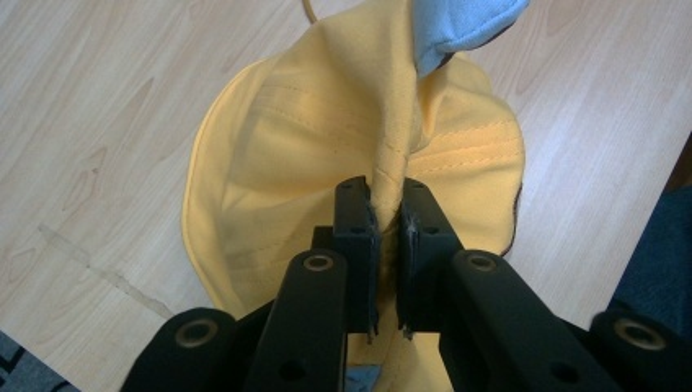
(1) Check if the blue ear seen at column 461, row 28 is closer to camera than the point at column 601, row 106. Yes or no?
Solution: yes
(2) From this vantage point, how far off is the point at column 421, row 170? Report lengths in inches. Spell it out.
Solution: five inches
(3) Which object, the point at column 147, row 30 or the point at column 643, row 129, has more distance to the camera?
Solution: the point at column 147, row 30
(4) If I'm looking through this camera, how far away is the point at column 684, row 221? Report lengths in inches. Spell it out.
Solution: eleven inches
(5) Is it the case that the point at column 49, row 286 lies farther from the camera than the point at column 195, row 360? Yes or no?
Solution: yes
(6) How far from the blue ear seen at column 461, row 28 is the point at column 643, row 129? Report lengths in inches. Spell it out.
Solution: eleven inches
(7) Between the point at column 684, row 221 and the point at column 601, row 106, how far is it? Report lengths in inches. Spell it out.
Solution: four inches
